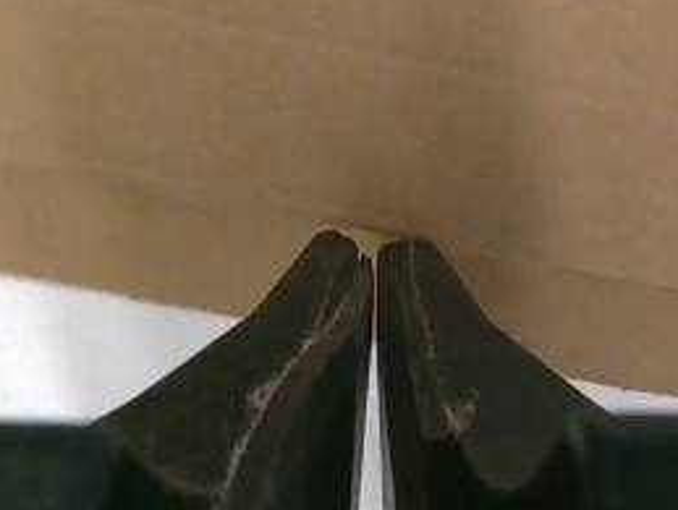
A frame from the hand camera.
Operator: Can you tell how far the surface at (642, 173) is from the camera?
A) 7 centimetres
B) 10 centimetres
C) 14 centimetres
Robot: C) 14 centimetres
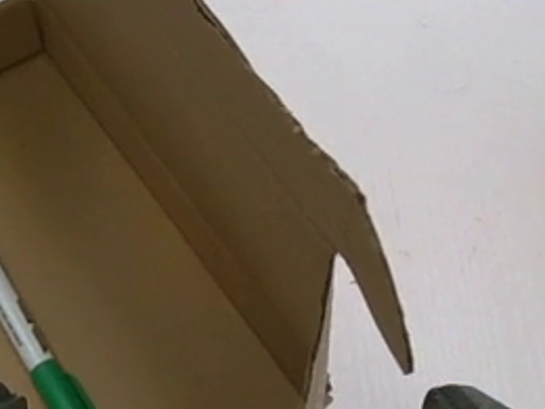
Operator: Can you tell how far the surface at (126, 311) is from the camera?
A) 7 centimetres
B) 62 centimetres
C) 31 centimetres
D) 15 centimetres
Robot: C) 31 centimetres
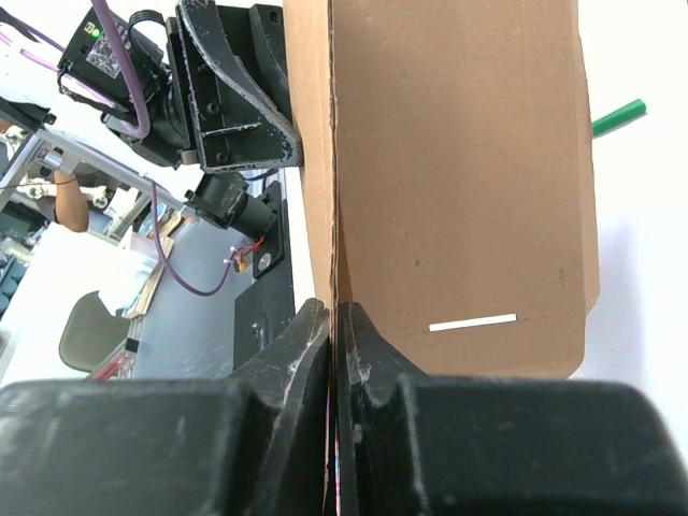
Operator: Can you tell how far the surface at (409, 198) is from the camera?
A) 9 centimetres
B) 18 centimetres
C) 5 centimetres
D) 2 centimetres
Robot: B) 18 centimetres
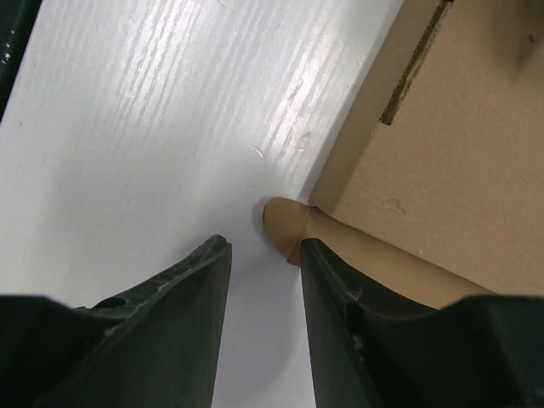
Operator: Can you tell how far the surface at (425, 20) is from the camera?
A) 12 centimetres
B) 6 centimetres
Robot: A) 12 centimetres
